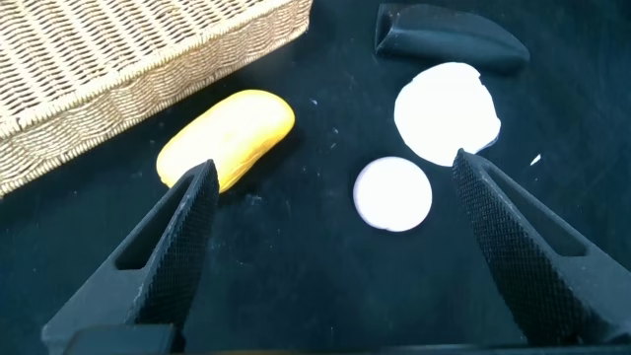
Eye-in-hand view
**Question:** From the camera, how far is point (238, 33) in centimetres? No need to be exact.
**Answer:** approximately 27 centimeters

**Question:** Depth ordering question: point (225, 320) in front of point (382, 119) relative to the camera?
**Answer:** yes

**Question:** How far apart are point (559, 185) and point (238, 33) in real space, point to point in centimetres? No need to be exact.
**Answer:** approximately 38 centimeters

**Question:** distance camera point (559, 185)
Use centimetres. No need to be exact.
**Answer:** approximately 36 centimeters

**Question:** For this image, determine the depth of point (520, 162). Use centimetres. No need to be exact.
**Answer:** approximately 36 centimeters

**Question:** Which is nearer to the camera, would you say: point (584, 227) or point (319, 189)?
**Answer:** point (319, 189)

